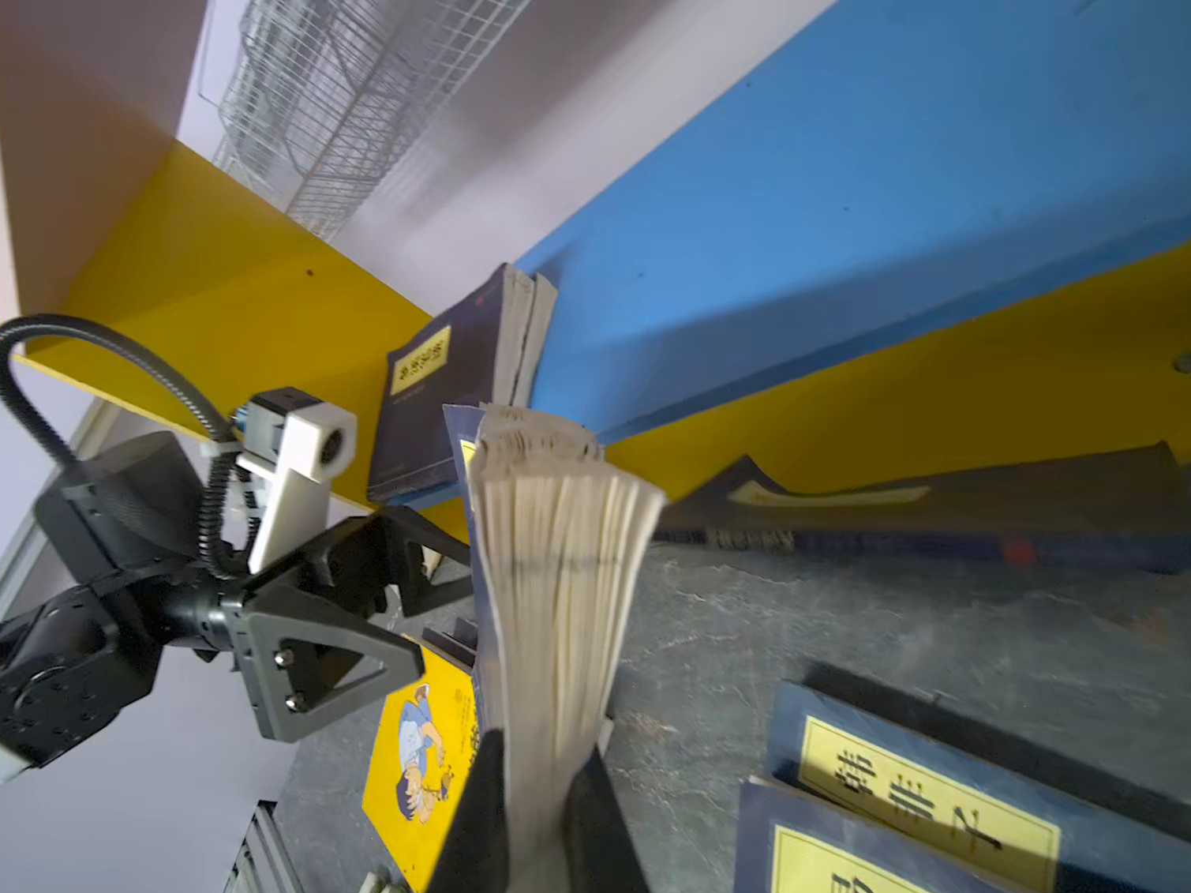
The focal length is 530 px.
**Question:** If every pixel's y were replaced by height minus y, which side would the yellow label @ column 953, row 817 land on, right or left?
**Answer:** Right.

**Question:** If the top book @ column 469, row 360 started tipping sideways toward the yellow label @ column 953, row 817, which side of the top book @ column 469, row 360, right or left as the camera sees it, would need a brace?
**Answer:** Right.

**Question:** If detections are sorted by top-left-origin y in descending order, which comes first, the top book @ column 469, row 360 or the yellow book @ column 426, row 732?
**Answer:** The yellow book.

